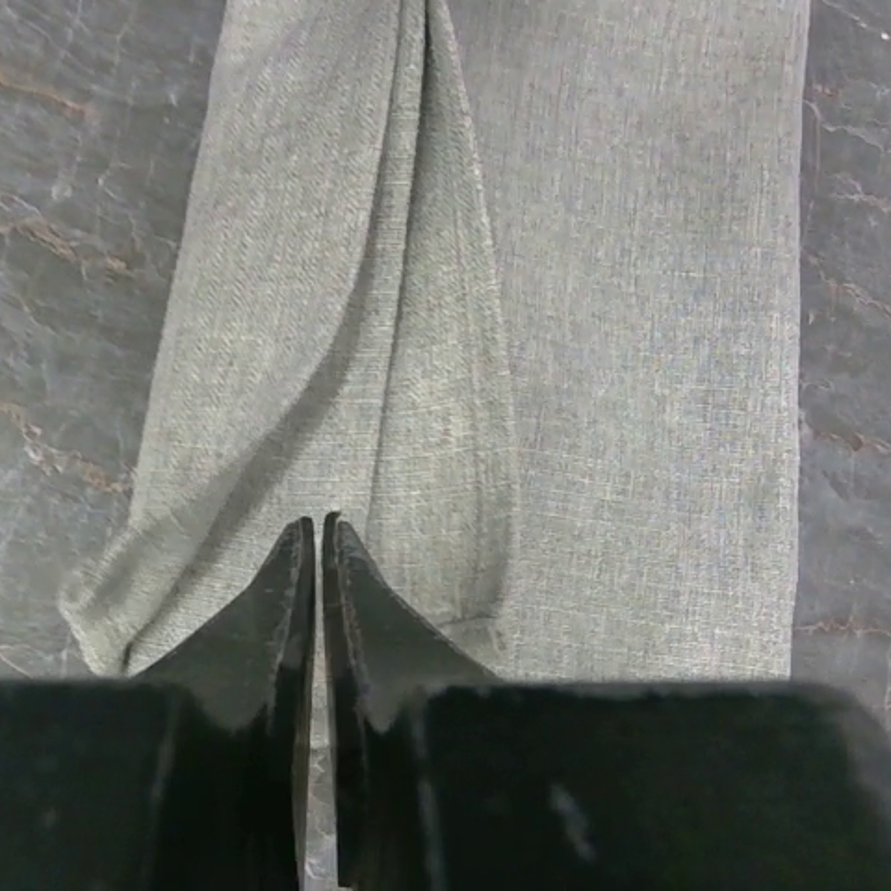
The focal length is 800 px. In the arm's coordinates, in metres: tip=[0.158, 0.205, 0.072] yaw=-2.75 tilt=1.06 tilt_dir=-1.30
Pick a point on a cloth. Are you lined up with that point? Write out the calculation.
Cloth: pixel (477, 357)
Spot straight below the gripper: (274, 549)
Offset right in the image ≈ 0.055 m
Offset up in the image ≈ 0.053 m
Image right, in the arm's axes = (cos(yaw), sin(yaw)) = (cos(-2.75), sin(-2.75)) = (-0.924, -0.382)
Image up, in the arm's axes = (-sin(yaw), cos(yaw)) = (0.382, -0.924)
Move = offset right * image right + offset up * image up = 0.055 * (-0.924, -0.382) + 0.053 * (0.382, -0.924) = (-0.031, -0.070) m
New position = tip + move = (0.158, 0.205) + (-0.031, -0.070) = (0.127, 0.135) m
Distance to move = sqrt((-0.031)^2 + (-0.070)^2) = 0.077 m
Lined up (within 0.02 m)? 0.077 >= 0.02, so no
